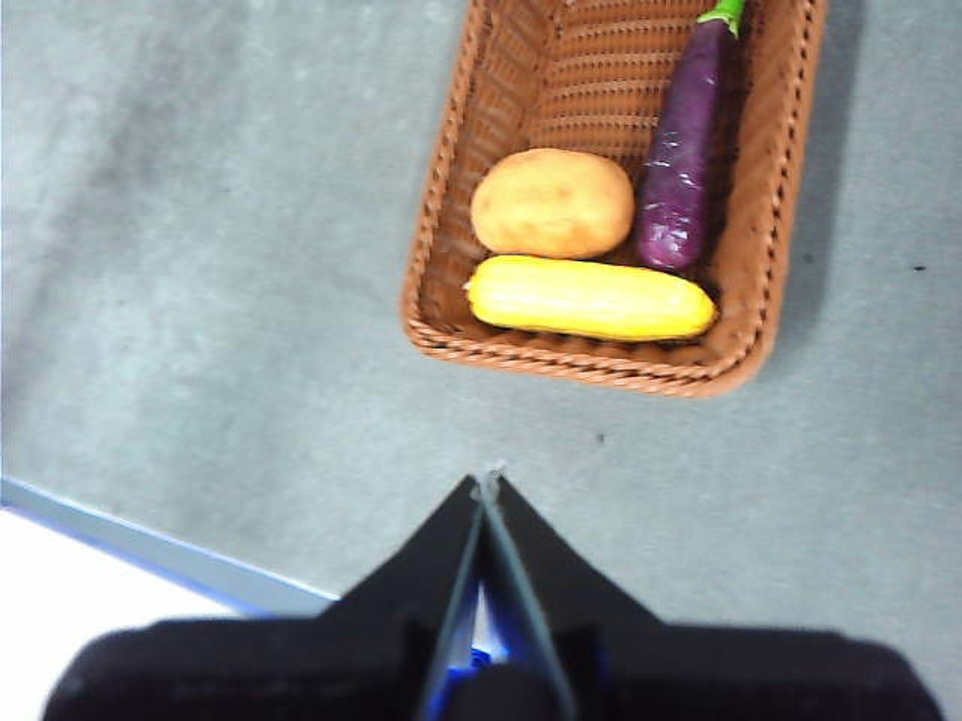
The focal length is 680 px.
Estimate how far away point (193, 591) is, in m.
0.45
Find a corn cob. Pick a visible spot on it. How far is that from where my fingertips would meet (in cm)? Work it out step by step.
Where the fingertips would meet: at (492, 489), depth: about 13.4 cm
Corn cob: at (591, 301), depth: about 34.9 cm
Ahead = object depth - fingertip depth = 34.9 - 13.4 = 21.5 cm
Right of the fingertips: about 5.1 cm
Down from the fingertips: about -5.5 cm
Total distance = sqrt(ahead^2 + right^2 + down^2) = sqrt(21.5^2 + 5.1^2 + (-5.5)^2) = 22.8 cm
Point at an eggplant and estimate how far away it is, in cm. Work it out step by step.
Location: (686, 156)
Opposite edges: (654, 138), (712, 146)
Size in the image = sqrt((712 - 654)^2 + (146 - 138)^2) = 59 px
Physical size: about 3.0 cm
Distance from the camera = focal length * physical size / size in the image = 680 * 3.0 / 59 = 34.6 cm
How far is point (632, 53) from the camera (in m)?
0.42
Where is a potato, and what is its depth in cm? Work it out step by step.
Location: (550, 203)
Opposite edges: (472, 196), (633, 210)
Size in the image = sqrt((633 - 472)^2 + (210 - 196)^2) = 162 px
Physical size: about 8.8 cm
Distance from the camera = focal length * physical size / size in the image = 680 * 8.8 / 162 = 36.9 cm
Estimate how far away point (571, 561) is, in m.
0.10
